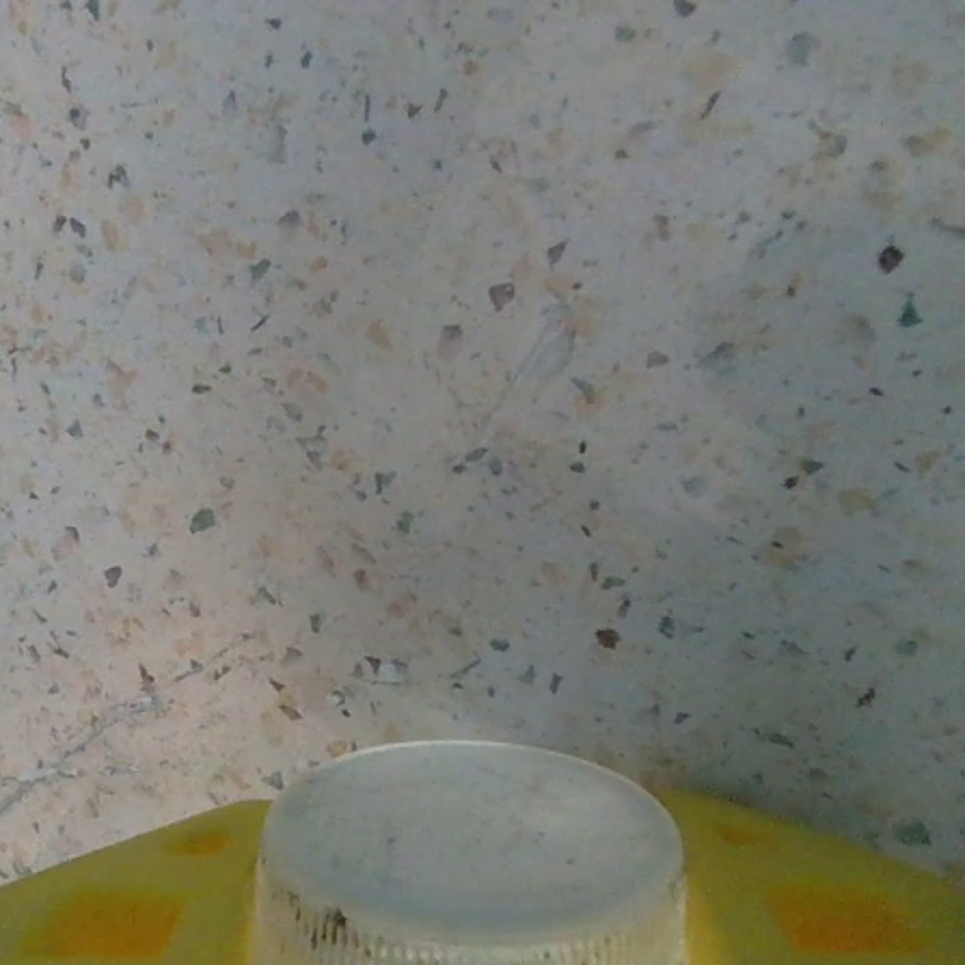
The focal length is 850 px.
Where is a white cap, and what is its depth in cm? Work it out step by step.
Position in the image: (454, 886)
Opposite edges: (255, 889), (683, 889)
Span in pixels = 683 - 255 = 428 px
True span ~ 3.7 cm
Depth = focal length * true span / span in pixels = 850 * 3.7 / 428 = 7.3 cm
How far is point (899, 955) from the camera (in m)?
0.060
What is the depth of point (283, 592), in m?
0.108
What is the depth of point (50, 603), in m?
0.125
